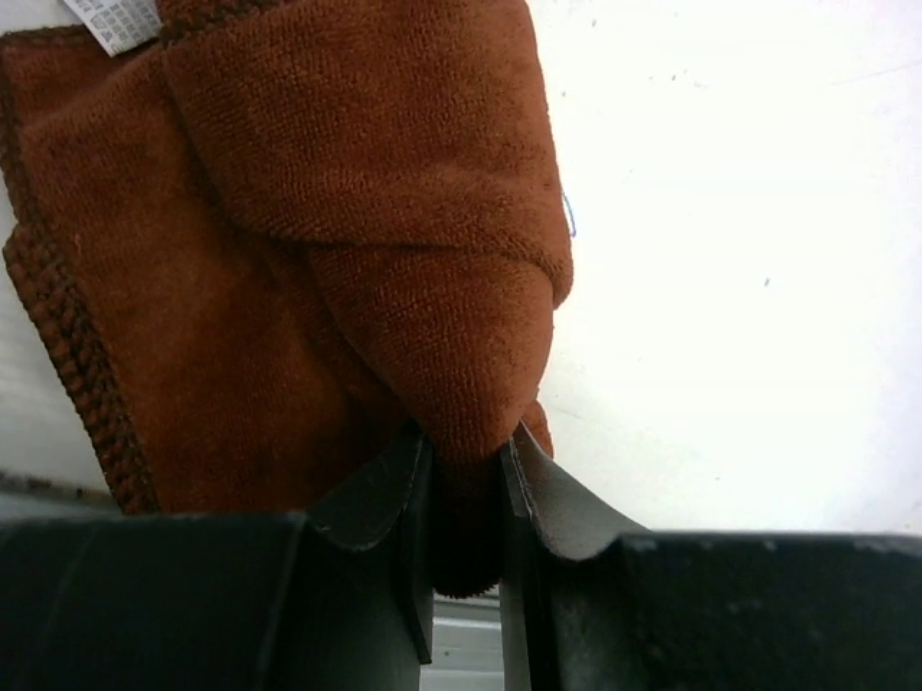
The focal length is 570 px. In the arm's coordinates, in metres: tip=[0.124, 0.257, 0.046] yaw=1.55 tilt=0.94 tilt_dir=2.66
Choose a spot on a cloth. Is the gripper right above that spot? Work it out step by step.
Cloth: pixel (290, 244)
Going straight down, the gripper lands at: (404, 402)
Error right in the image ≈ -0.044 m
Error up in the image ≈ 0.044 m
Image right, in the arm's axes = (cos(yaw), sin(yaw)) = (cos(1.55), sin(1.55)) = (0.021, 1.000)
Image up, in the arm's axes = (-sin(yaw), cos(yaw)) = (-1.000, 0.021)
Move = error right · image right + error up · image up = -0.044 · (0.021, 1.000) + 0.044 · (-1.000, 0.021) = (-0.045, -0.043) m
Target = tip + move = (0.124, 0.257) + (-0.045, -0.043) = (0.079, 0.214) m
Length of the move = √((-0.045)² + (-0.043)²) = 0.062 m
Lined up (within 0.02 m)? 0.062 ≥ 0.02, so no
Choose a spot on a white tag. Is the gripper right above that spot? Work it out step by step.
White tag: pixel (123, 25)
Going straight down, the gripper lands at: (404, 402)
Error right in the image ≈ -0.074 m
Error up in the image ≈ 0.093 m
Image right, in the arm's axes = (cos(yaw), sin(yaw)) = (cos(1.55), sin(1.55)) = (0.021, 1.000)
Image up, in the arm's axes = (-sin(yaw), cos(yaw)) = (-1.000, 0.021)
Move = error right · image right + error up · image up = -0.074 · (0.021, 1.000) + 0.093 · (-1.000, 0.021) = (-0.095, -0.072) m
Target = tip + move = (0.124, 0.257) + (-0.095, -0.072) = (0.029, 0.185) m
Length of the move = √((-0.095)² + (-0.072)²) = 0.119 m
Lined up (within 0.02 m)? 0.119 ≥ 0.02, so no
